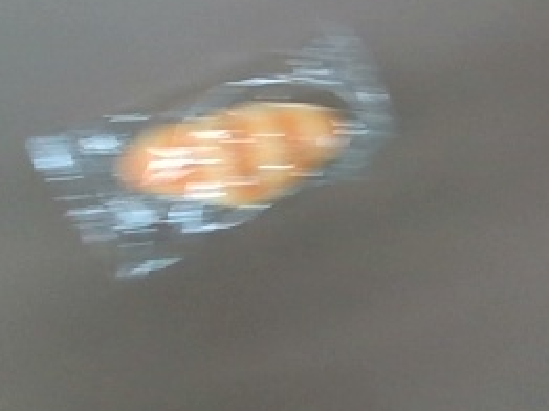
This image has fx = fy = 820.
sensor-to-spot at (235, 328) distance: 56.4 cm
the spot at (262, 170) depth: 51.5 cm
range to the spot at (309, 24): 51.6 cm
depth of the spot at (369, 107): 52.9 cm
